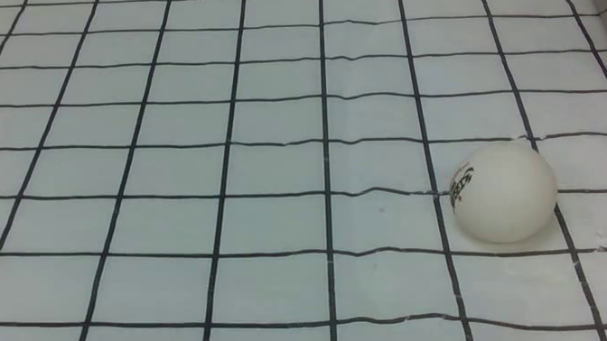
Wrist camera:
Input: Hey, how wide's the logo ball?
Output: 4.0 centimeters
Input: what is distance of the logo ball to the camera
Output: 31.3 centimeters
